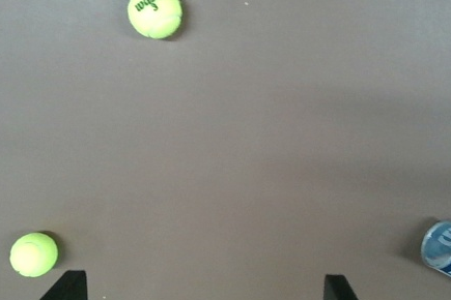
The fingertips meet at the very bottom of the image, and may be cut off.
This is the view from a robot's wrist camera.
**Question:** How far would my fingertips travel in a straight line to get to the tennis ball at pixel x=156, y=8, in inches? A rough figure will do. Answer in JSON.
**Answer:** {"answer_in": 17}

